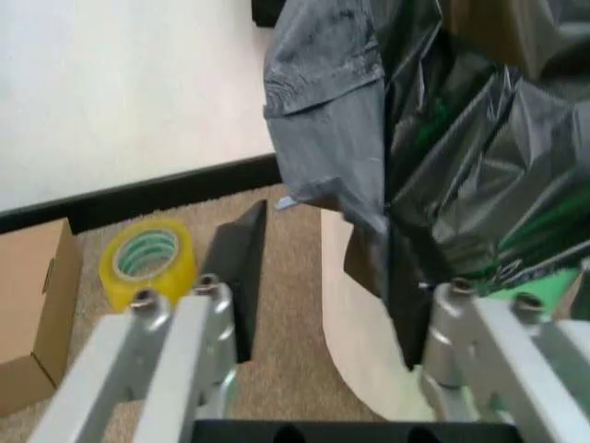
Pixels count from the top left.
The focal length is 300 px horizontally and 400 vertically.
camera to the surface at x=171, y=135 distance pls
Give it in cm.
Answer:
49.0
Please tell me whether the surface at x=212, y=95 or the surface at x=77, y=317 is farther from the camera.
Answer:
surface at x=212, y=95
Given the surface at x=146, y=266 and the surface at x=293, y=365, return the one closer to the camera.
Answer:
surface at x=293, y=365
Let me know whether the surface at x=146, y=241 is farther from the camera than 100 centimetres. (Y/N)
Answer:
N
